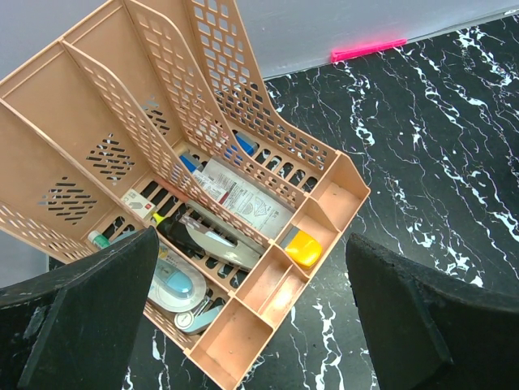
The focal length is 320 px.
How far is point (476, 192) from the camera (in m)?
0.501
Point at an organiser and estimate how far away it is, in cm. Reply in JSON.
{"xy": [150, 81], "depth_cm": 42.6}
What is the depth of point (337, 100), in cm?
59.3
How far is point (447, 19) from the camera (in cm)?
64.2
